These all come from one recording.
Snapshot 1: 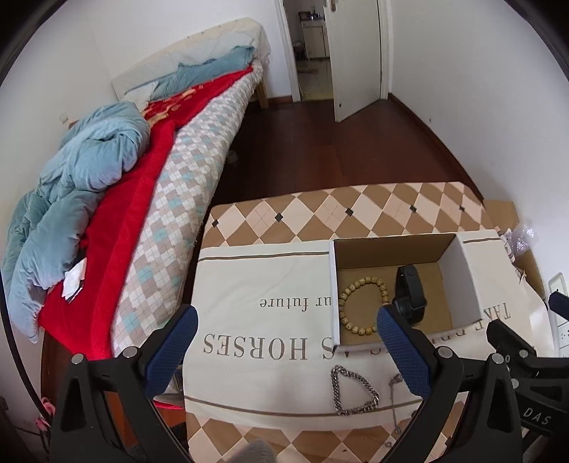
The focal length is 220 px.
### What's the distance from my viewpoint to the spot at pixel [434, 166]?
1.033 m

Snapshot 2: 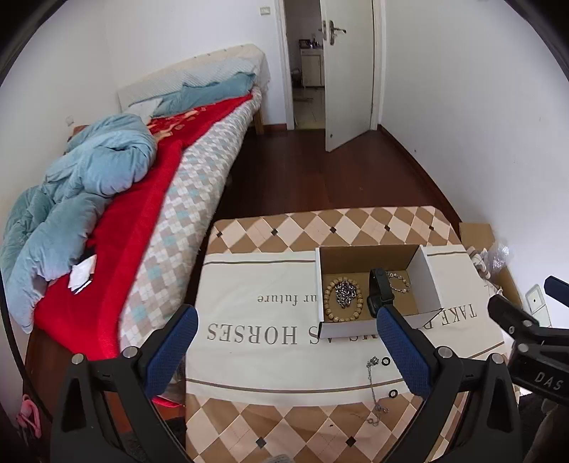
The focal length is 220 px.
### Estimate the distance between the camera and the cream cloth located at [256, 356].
0.289 m

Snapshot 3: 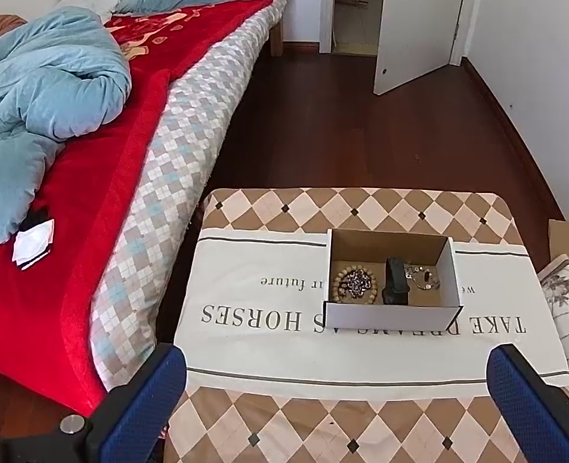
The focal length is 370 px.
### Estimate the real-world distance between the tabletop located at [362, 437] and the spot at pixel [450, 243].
0.293 m

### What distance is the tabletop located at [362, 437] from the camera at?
0.387 m

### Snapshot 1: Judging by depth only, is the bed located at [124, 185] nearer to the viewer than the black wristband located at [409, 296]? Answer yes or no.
no

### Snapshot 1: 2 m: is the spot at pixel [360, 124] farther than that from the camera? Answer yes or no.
no

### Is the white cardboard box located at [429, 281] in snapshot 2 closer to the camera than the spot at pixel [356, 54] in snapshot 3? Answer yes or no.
yes

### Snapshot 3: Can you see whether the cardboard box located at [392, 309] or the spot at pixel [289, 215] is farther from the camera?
the spot at pixel [289, 215]

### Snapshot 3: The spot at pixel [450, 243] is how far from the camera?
0.484 m

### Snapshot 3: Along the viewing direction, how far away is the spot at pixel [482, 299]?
0.498 m

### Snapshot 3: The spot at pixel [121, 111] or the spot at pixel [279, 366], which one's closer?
the spot at pixel [279, 366]

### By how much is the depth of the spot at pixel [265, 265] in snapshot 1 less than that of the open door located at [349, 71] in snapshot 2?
0.923 m

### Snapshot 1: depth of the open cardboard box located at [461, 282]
0.209 m

